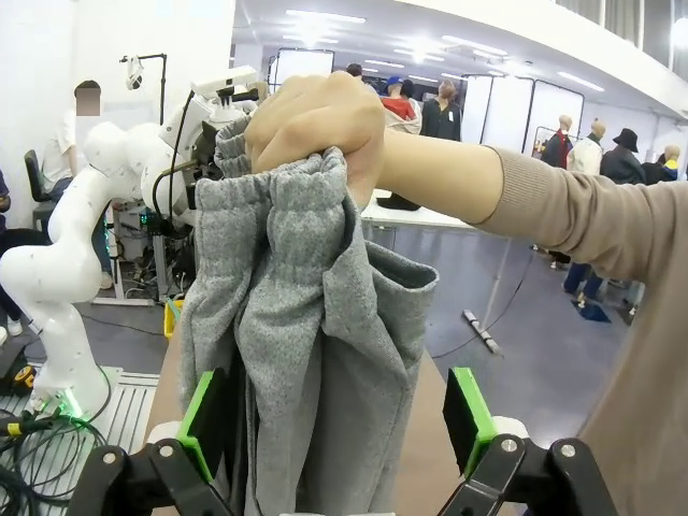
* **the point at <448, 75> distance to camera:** 6.1 m.
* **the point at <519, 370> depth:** 2.1 m.
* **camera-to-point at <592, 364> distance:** 2.2 m.
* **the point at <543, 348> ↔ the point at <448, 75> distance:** 5.5 m.
